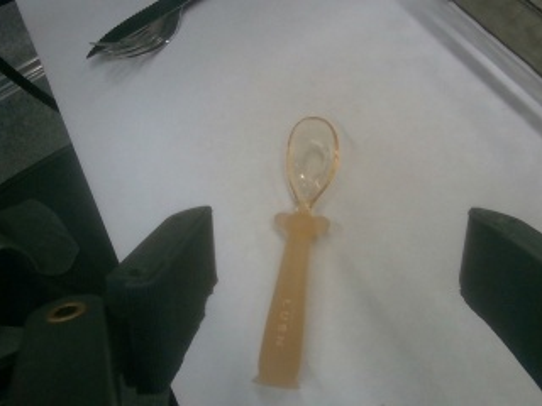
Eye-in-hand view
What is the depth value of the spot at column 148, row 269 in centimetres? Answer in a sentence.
Relative to the camera, the spot at column 148, row 269 sits at a depth of 7.1 centimetres.

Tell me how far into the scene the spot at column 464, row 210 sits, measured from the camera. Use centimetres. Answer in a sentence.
From where the picture was taken, the spot at column 464, row 210 is about 17.4 centimetres away.

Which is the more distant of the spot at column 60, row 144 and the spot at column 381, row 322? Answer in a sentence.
In terms of distance to the camera, between the spot at column 60, row 144 and the spot at column 381, row 322 the larger belongs to the spot at column 60, row 144.

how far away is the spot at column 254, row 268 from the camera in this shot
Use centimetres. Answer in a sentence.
Seen from the camera, the spot at column 254, row 268 lies at a depth of 18.8 centimetres.

